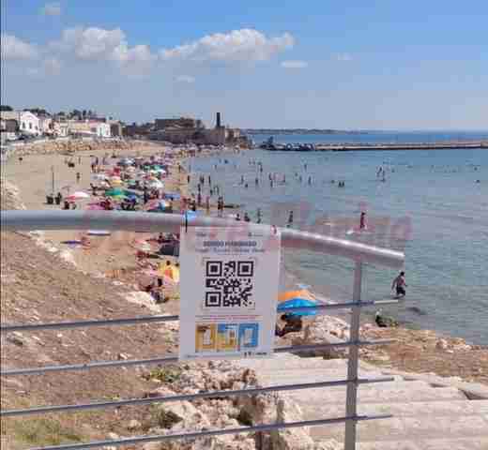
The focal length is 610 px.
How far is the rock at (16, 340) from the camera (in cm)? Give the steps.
Endpoints: (6, 334), (27, 344)
Actual size ≈ 25.0 cm
Apparent size = √((27 - 6)² + (344 - 334)²) = 23 px
Distance = focal length · actual size / apparent size = 610 · 25.0 / 23 = 663.0 cm
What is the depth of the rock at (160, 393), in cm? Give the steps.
Endpoints: (144, 395), (175, 392)
Actual size ≈ 28.2 cm
Apparent size = √((175 - 144)² + (395 - 392)²) = 31 px
Distance = focal length · actual size / apparent size = 610 · 28.2 / 31 = 554.9 cm
